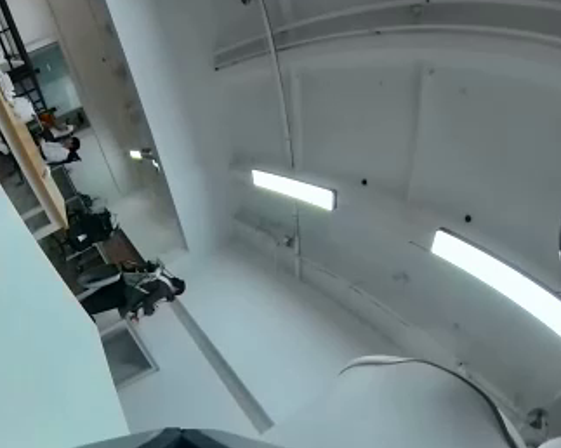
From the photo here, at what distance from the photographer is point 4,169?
2299 mm

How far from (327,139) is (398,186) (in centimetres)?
85.5

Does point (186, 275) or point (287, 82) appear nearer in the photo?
point (287, 82)

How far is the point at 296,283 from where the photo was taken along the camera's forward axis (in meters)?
3.467

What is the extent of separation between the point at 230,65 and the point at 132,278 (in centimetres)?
293.8

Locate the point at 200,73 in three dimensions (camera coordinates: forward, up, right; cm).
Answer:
(341.8, 206.6, -90.9)

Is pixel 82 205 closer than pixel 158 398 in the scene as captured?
No

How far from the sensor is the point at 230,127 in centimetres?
392.8

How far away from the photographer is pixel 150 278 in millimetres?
2099

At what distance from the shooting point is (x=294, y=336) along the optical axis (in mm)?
2751

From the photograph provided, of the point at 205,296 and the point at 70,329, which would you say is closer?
the point at 70,329

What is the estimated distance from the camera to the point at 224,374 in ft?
7.729

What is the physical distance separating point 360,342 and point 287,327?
791 mm

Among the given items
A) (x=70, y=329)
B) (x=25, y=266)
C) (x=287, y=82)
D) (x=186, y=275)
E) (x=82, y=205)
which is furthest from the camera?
(x=82, y=205)

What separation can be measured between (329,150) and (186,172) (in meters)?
1.933

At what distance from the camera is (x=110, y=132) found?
480.4 cm

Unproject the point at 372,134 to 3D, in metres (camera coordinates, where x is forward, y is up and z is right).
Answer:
(2.524, 0.801, 0.832)

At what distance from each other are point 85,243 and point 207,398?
313.5 centimetres

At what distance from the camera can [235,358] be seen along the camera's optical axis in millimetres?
2498

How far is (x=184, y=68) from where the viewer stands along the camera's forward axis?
10.683 feet

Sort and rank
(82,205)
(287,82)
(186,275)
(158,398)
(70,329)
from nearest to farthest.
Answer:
(70,329) → (158,398) → (287,82) → (186,275) → (82,205)

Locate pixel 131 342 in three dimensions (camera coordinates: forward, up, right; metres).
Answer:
(2.693, -1.471, -1.834)

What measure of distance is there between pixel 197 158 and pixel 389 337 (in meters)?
3.286
